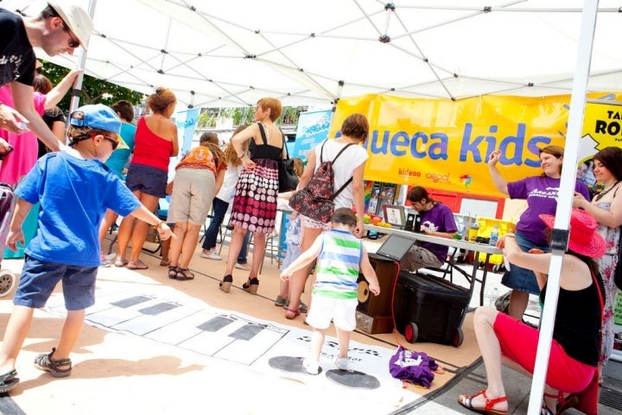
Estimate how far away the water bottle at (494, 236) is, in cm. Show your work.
Edges: (496, 225), (492, 245)
True span ≈ 20.2 cm
Span in pixels = √((496 - 492)² + (245 - 225)²) = 20 px
Focal length ≈ 420 px
Distance from the camera = focal length · true span / span in pixels = 420 · 20.2 / 20 = 424.2 cm
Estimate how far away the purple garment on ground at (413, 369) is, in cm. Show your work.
Edges: (389, 361), (434, 374)
True span ≈ 31.6 cm
Span in pixels = √((434 - 389)² + (374 - 361)²) = 47 px
Distance from the camera = focal length · true span / span in pixels = 420 · 31.6 / 47 = 282.4 cm
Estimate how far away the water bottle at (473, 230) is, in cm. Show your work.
Edges: (476, 218), (470, 241)
True span ≈ 25.6 cm
Span in pixels = √((476 - 470)² + (241 - 218)²) = 24 px
Distance from the camera = focal length · true span / span in pixels = 420 · 25.6 / 24 = 448.0 cm
